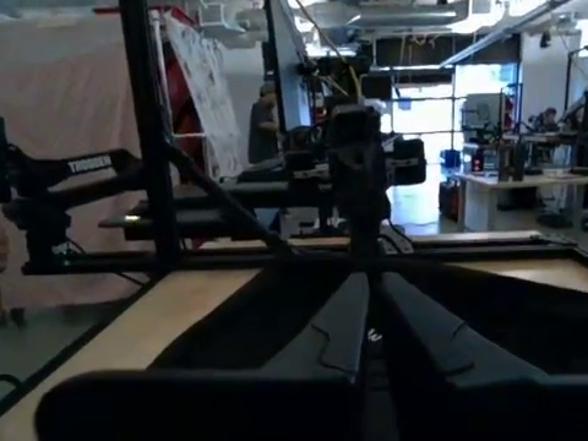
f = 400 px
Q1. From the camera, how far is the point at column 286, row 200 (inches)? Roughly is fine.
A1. 42 in

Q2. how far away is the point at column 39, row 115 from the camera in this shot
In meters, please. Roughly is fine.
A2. 2.26 m

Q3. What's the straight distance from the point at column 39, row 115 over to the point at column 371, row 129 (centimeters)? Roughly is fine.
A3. 228 cm

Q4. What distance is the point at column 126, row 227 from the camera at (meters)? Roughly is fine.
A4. 1.12 m

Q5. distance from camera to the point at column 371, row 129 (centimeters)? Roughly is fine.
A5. 56 cm

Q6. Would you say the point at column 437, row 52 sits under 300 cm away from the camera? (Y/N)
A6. N

